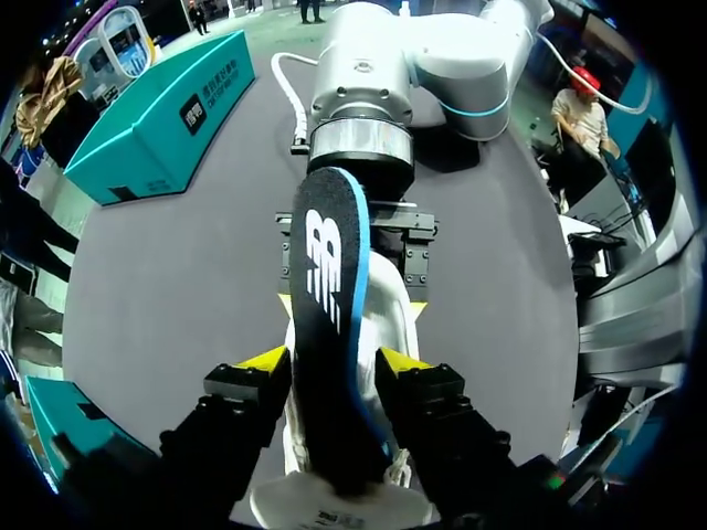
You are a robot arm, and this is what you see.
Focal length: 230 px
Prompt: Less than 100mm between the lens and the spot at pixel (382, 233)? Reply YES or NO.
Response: NO.

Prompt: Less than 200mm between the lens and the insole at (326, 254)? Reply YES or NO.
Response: YES.

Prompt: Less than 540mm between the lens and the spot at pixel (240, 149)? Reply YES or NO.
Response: YES.

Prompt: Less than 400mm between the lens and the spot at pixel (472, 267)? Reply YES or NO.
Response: YES.

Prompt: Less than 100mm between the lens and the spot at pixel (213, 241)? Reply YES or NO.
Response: NO.

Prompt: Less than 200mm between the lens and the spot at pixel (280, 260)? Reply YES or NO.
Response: NO.

